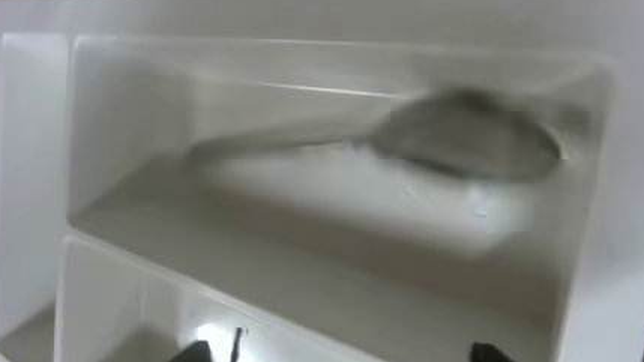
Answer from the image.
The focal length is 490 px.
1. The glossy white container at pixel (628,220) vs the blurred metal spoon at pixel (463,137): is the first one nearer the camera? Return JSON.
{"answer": true}
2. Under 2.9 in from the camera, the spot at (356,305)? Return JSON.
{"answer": false}
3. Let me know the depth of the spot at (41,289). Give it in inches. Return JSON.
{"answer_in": 13.2}
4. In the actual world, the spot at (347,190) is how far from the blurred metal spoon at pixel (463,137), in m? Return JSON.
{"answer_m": 0.056}
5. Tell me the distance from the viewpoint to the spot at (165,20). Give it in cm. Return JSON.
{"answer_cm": 20.9}
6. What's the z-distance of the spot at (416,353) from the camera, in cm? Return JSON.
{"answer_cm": 15.5}
